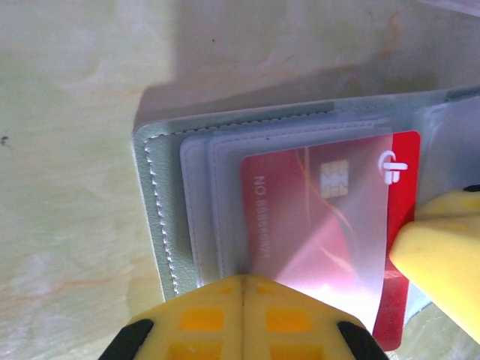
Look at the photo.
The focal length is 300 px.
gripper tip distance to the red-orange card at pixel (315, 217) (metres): 0.029
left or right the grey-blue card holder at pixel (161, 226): left
